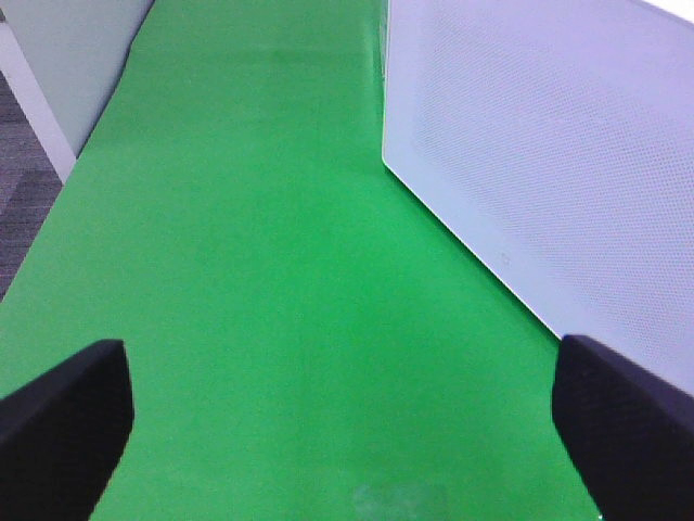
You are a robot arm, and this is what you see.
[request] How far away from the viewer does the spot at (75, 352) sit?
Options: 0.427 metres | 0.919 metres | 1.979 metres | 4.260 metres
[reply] 0.427 metres
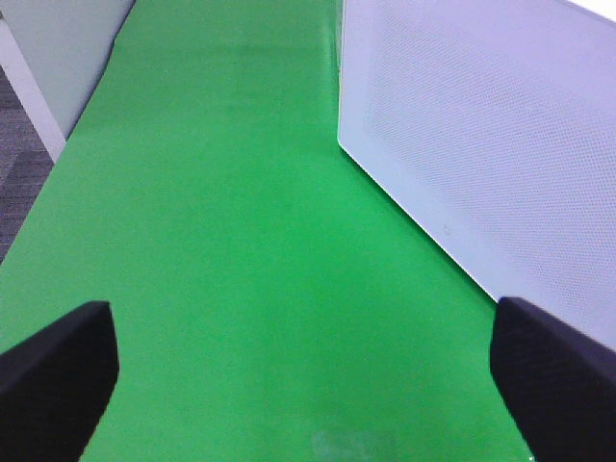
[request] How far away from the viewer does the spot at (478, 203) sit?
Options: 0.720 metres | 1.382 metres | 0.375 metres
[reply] 0.375 metres
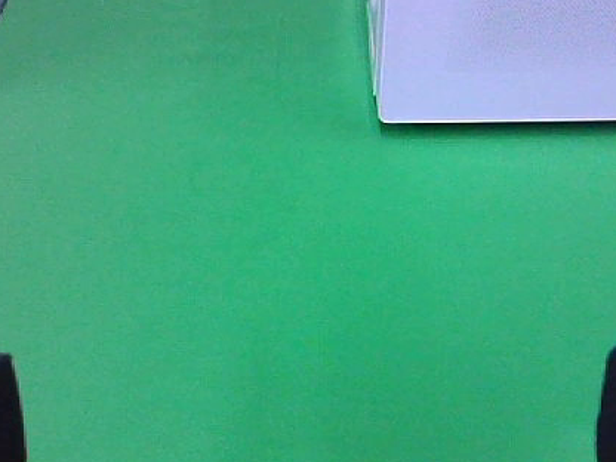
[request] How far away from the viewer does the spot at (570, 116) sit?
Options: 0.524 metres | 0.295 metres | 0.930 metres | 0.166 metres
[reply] 0.524 metres
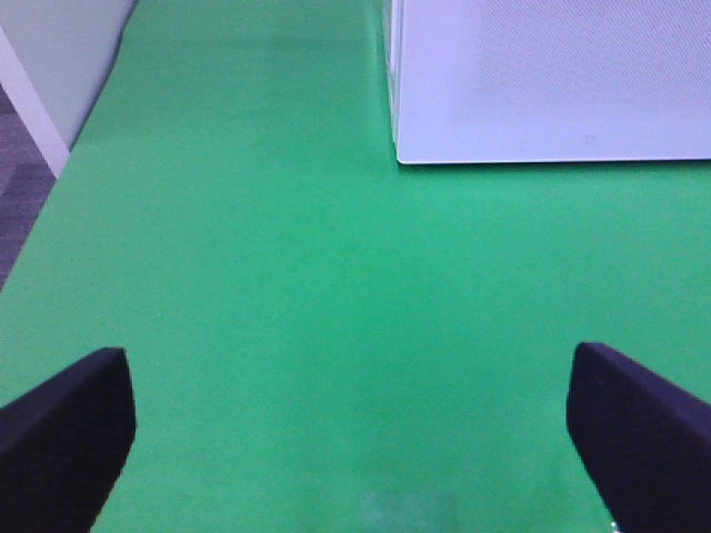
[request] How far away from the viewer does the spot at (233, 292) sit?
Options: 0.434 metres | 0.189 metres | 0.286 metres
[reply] 0.434 metres
